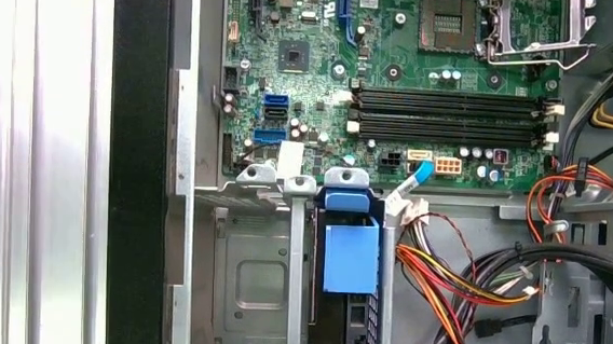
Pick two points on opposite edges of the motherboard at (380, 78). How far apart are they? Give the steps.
Actual size ≈ 24.0 cm
Endpoints: (222, 75), (556, 82)
Size in the image = √((556 − 222)² + (82 − 75)²) = 334 px
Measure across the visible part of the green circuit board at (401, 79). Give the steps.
Actual size ≈ 24.1 cm
Endpoints: (223, 79), (558, 79)
Size in the image = 558 − 223 = 335 px
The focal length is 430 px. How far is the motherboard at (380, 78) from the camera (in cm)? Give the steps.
Depth = focal length × actual size ÷ size in the image = 430 × 24.0 ÷ 334 = 30.9 cm
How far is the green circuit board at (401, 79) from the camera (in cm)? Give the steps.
Depth = focal length × actual size ÷ size in the image = 430 × 24.1 ÷ 335 = 30.9 cm
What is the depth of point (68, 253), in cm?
31.0
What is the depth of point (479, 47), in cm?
30.6
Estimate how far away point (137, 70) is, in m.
0.14
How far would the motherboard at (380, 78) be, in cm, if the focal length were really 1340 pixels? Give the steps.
Depth = focal length × actual size ÷ size in the image = 1340 × 24.0 ÷ 334 = 96.3 cm
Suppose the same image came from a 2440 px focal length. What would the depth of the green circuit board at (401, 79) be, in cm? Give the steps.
Depth = focal length × actual size ÷ size in the image = 2440 × 24.1 ÷ 335 = 175.5 cm
